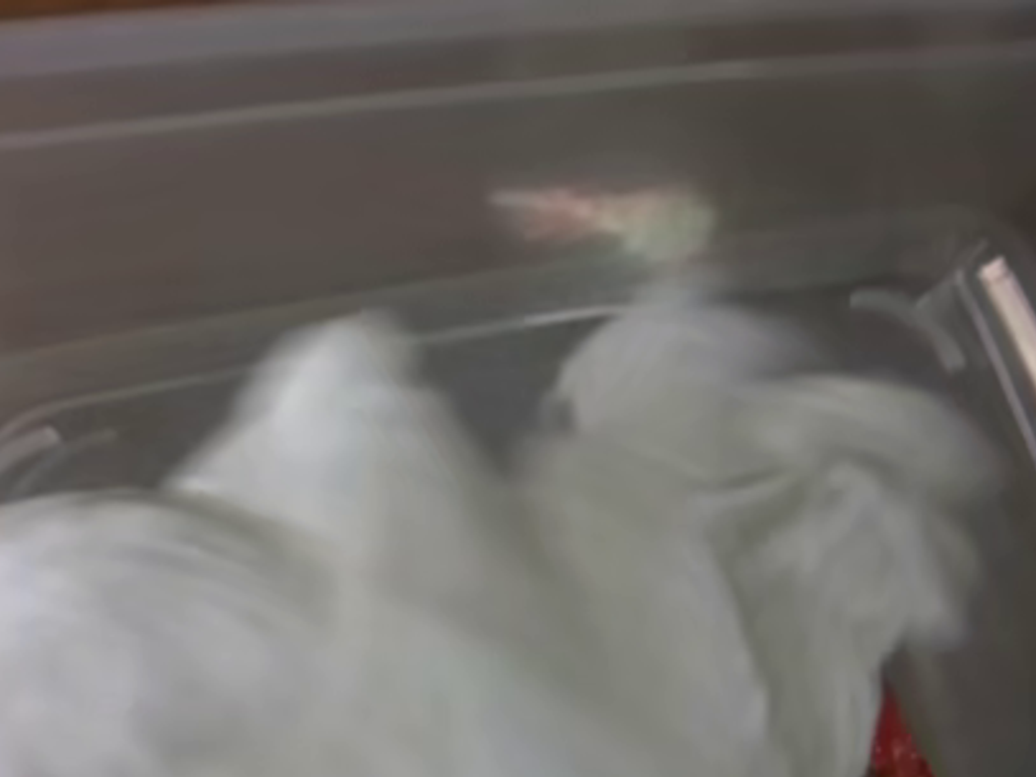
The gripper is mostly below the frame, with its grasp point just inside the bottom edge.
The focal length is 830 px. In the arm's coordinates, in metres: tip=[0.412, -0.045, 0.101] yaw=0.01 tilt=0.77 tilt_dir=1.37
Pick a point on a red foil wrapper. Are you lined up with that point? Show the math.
Red foil wrapper: at (904, 768)
Going straight down, the gripper lands at: (428, 743)
Error right in the image ~ 0.119 m
Error up in the image ~ -0.005 m
Image right, in the arm's axes = (cos(yaw), sin(yaw)) = (cos(0.01), sin(0.01)) = (1.000, 0.010)
Image up, in the arm's axes = (-sin(yaw), cos(yaw)) = (-0.010, 1.000)
Move = error right * image right + error up * image up = 0.119 * (1.000, 0.010) + (-0.005) * (-0.010, 1.000) = (0.119, -0.004) m
Target = tip + move = (0.412, -0.045) + (0.119, -0.004) = (0.531, -0.049) m
Length of the move = sqrt(0.119**2 + (-0.004)**2) = 0.119 m
Lined up (within 0.02 m)? 0.119 >= 0.02, so no
